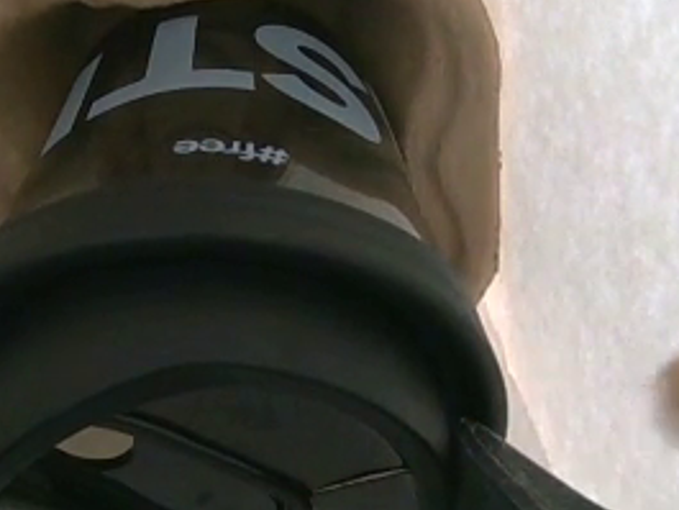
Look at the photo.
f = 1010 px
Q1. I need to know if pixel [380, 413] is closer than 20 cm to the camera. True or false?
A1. true

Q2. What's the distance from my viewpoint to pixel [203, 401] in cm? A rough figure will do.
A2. 13 cm

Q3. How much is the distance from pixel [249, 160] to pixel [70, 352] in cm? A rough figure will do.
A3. 4 cm

